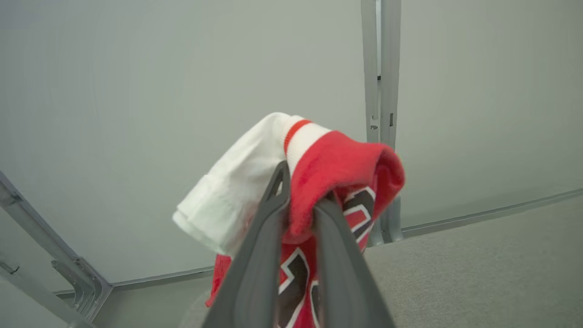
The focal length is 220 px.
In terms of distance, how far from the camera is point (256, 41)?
44.7cm

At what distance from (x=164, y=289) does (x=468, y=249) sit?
894 millimetres

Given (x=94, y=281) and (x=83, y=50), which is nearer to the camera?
(x=83, y=50)

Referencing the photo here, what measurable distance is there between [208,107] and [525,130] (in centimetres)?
81.5

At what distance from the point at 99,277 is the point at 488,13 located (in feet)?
4.394

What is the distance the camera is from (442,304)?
0.291 m

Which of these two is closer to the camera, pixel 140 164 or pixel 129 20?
pixel 129 20

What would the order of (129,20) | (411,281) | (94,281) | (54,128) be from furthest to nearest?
(94,281) → (54,128) → (129,20) → (411,281)

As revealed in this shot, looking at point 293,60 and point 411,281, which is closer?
point 411,281

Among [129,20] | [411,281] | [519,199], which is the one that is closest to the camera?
[411,281]

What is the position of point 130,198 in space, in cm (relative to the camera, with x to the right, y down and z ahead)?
(-44.6, 11.8, 60.9)

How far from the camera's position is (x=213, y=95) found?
492mm

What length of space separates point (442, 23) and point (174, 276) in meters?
1.048

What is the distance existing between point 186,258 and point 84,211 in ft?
1.069

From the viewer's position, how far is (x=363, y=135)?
1.825 ft

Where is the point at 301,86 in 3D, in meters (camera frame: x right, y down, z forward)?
(0.023, -0.154, 0.493)

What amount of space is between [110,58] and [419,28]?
637 millimetres

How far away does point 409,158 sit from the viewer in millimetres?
593

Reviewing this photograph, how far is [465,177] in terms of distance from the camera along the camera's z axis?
2.063 ft

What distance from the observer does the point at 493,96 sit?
0.522 metres

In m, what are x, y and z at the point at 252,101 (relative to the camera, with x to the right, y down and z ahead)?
(-0.086, -0.124, 0.503)

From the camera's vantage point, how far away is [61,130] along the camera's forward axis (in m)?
0.506

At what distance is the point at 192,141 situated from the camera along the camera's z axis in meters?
0.540
